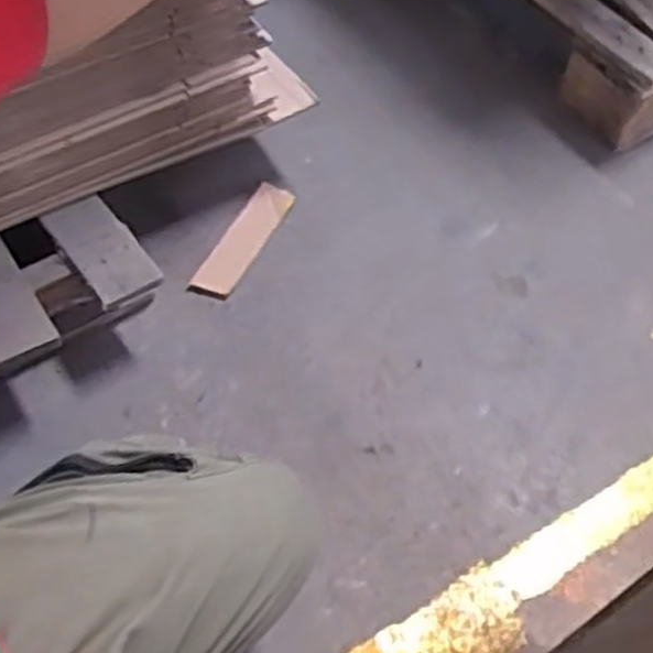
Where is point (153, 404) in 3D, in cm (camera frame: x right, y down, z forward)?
(-20.5, 9.3, 105.0)

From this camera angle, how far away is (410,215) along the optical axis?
4.105 ft

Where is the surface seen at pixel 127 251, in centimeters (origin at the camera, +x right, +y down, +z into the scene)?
(-23.6, -8.9, 104.0)

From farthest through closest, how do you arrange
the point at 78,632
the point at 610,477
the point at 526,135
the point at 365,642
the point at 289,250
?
1. the point at 526,135
2. the point at 289,250
3. the point at 610,477
4. the point at 365,642
5. the point at 78,632

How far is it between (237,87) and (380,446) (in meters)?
0.473

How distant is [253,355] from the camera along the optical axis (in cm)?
108.9

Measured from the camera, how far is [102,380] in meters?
1.050

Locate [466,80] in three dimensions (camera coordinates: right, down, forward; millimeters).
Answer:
(227, -399, 1417)

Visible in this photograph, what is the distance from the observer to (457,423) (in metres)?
1.073

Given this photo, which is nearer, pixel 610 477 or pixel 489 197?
pixel 610 477

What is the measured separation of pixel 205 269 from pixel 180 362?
0.446 ft

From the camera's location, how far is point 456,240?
1228 mm

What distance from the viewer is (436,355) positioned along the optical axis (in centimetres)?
112.0

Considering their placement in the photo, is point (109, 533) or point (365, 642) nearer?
point (109, 533)

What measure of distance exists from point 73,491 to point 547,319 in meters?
0.693

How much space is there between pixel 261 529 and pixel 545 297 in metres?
0.607

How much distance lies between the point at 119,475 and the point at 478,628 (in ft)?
1.414

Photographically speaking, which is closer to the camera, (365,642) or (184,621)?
(184,621)

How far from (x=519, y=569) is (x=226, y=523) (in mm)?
397

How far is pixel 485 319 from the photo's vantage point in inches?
45.34

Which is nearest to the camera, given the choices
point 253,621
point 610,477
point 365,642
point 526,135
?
point 253,621

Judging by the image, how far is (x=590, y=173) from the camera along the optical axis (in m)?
1.313

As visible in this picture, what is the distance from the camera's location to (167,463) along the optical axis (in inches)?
28.94
